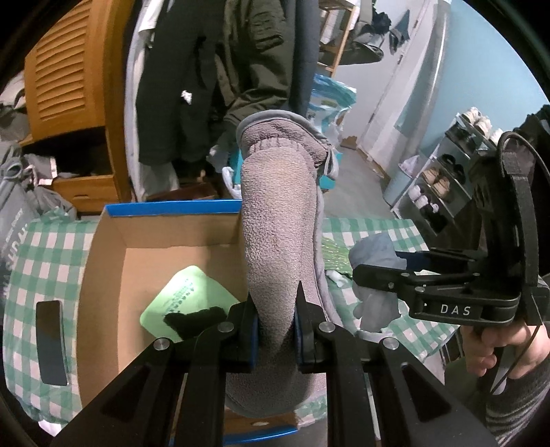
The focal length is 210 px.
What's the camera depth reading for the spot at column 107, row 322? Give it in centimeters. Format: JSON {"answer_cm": 20.6}
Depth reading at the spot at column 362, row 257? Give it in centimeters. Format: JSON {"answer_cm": 18.0}
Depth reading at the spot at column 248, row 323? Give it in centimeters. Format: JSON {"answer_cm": 8.2}
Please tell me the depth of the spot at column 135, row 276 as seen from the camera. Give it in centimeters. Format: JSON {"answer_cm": 29.7}
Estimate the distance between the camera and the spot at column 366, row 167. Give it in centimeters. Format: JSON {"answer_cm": 171.4}
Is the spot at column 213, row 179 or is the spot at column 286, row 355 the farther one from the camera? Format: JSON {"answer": "spot at column 213, row 179"}
